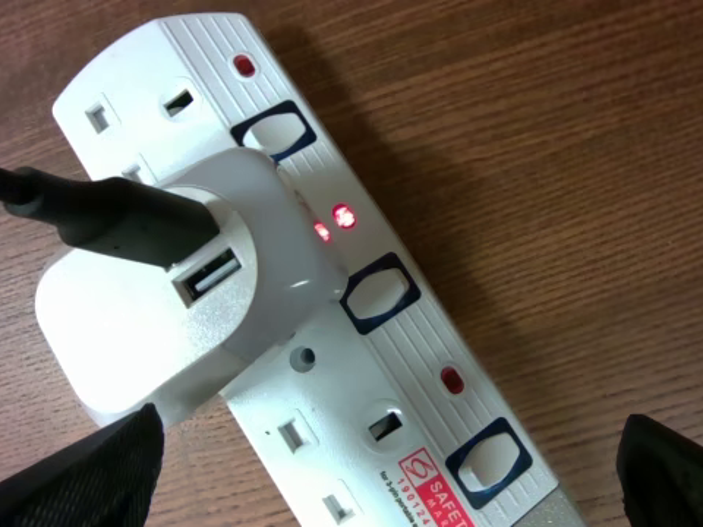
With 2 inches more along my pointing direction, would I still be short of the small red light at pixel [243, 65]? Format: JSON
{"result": true}
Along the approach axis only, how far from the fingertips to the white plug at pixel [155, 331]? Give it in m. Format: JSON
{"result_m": 0.014}
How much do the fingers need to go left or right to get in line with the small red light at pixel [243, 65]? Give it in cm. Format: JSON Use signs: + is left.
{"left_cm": 4.4}
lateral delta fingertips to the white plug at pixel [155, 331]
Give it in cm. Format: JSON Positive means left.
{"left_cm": 5.0}
